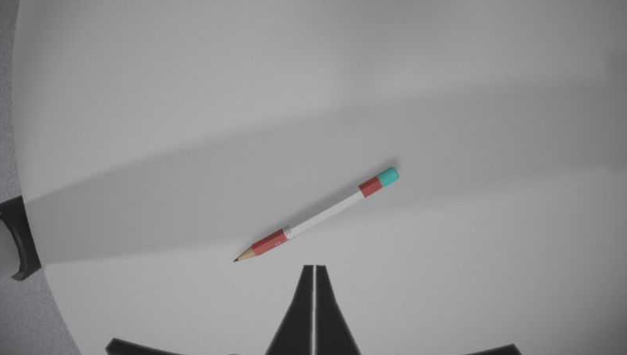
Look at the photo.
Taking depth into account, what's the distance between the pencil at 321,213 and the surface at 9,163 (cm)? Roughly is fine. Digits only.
168
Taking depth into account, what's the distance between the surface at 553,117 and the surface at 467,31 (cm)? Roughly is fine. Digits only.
11
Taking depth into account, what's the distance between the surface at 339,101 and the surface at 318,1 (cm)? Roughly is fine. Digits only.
7
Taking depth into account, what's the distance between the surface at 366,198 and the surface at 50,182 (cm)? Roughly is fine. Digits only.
28
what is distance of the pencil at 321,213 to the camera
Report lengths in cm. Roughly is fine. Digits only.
19
